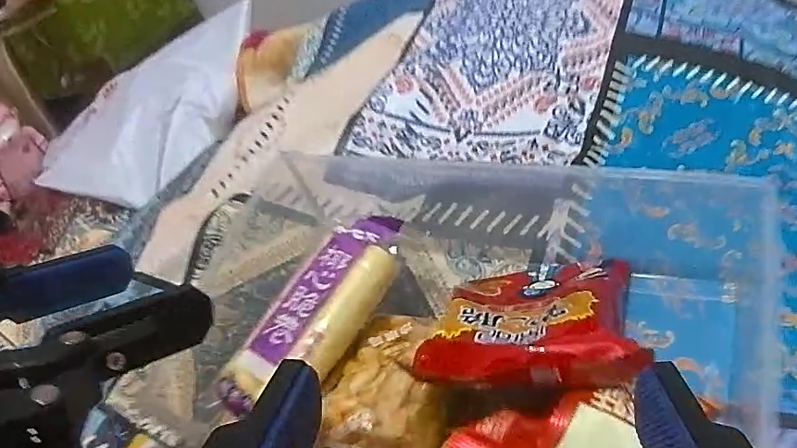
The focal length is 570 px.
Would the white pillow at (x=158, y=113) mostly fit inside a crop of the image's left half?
Yes
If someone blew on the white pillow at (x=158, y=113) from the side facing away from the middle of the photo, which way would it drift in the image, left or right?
Right
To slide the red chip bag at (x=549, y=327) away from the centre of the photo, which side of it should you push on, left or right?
Left
